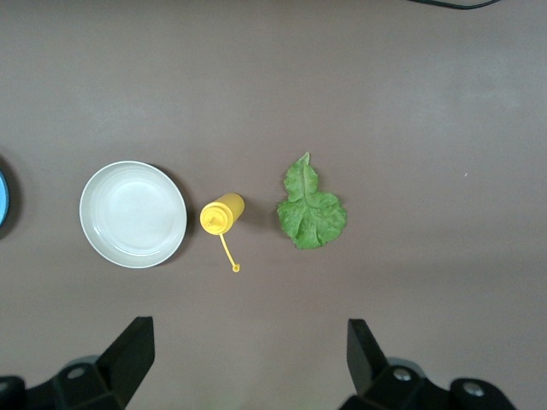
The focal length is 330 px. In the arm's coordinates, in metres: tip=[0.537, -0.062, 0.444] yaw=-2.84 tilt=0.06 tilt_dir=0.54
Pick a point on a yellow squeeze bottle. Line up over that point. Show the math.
Yellow squeeze bottle: pixel (219, 215)
Spot straight below the gripper: (280, 208)
Offset right in the picture ~ -0.080 m
Offset up in the picture ~ 0.009 m, after correcting for the viewing angle (in raw pixels, the point is below the landing spot)
Picture right, in the arm's axes = (cos(yaw), sin(yaw)) = (cos(-2.84), sin(-2.84)) = (-0.955, -0.297)
Picture up, in the arm's axes = (-sin(yaw), cos(yaw)) = (0.297, -0.955)
Move = offset right * picture right + offset up * picture up = -0.080 * (-0.955, -0.297) + 0.009 * (0.297, -0.955) = (0.079, 0.015) m
Goal = tip + move = (0.537, -0.062) + (0.079, 0.015) = (0.616, -0.047) m
Distance to move = sqrt(0.079**2 + 0.015**2) = 0.080 m
Lined up before moving (within 0.02 m)? 0.080 >= 0.02, so no
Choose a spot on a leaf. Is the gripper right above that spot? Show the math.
Leaf: pixel (312, 213)
Spot straight below the gripper: (280, 208)
Offset right in the picture ~ 0.056 m
Offset up in the picture ~ -0.010 m
Picture right, in the arm's axes = (cos(yaw), sin(yaw)) = (cos(-2.84), sin(-2.84)) = (-0.955, -0.297)
Picture up, in the arm's axes = (-sin(yaw), cos(yaw)) = (0.297, -0.955)
Move = offset right * picture right + offset up * picture up = 0.056 * (-0.955, -0.297) + (-0.010) * (0.297, -0.955) = (-0.056, -0.007) m
Goal = tip + move = (0.537, -0.062) + (-0.056, -0.007) = (0.481, -0.069) m
Distance to move = sqrt((-0.056)**2 + (-0.007)**2) = 0.056 m
Lined up (within 0.02 m)? 0.056 >= 0.02, so no
